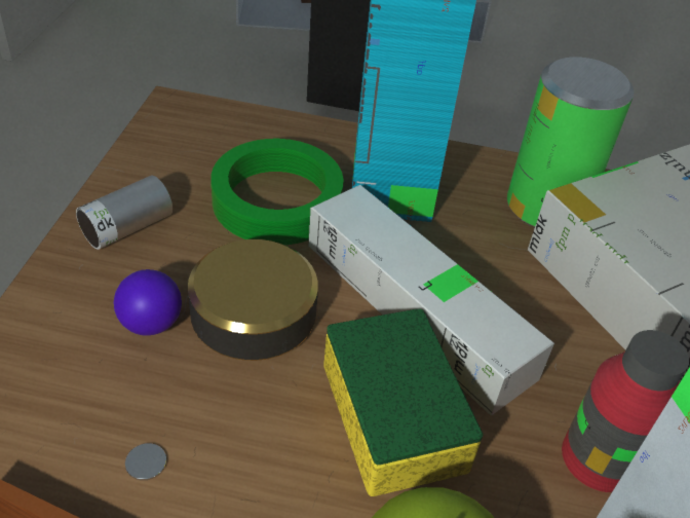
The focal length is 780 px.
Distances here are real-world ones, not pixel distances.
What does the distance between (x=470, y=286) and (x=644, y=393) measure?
0.141 m

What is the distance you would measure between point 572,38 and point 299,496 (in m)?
2.433

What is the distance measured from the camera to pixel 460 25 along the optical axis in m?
0.498

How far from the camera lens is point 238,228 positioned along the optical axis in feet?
1.910

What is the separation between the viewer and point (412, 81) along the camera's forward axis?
52.9cm

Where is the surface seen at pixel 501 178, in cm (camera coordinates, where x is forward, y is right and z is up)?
(66.4, 13.4, 6.9)

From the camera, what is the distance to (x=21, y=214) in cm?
177.7

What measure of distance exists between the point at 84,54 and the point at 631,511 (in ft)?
7.338

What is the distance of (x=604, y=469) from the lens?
441mm

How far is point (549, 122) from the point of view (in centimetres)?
55.6

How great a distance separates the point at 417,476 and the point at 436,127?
0.805ft

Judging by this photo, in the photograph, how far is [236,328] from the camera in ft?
1.580

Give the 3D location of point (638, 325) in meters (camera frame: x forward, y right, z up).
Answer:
(0.517, 0.195, -0.044)

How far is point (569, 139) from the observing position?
1.818ft

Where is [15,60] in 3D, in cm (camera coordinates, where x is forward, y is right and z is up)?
(223.4, -94.3, 56.9)

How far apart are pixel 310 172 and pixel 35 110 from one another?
166.7cm

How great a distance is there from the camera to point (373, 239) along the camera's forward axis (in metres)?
0.538

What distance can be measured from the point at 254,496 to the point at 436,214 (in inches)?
11.06
